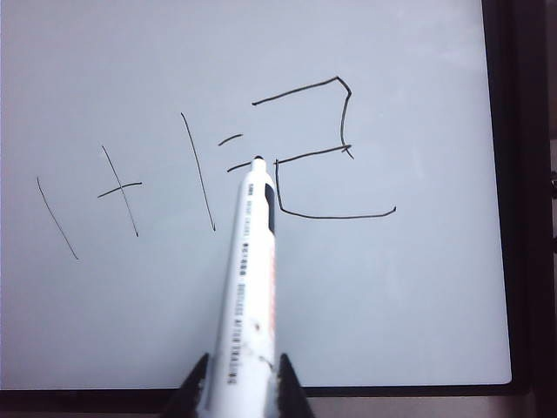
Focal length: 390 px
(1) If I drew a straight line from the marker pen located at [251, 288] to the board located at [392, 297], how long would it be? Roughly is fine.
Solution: 33 centimetres
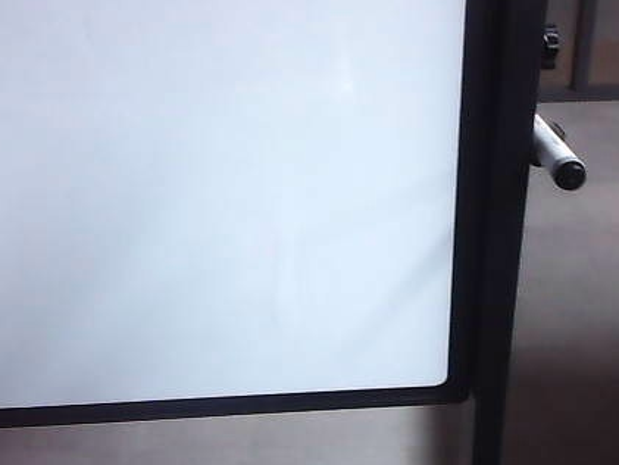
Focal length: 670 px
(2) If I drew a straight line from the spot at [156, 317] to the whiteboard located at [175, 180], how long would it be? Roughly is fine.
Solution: 9 centimetres
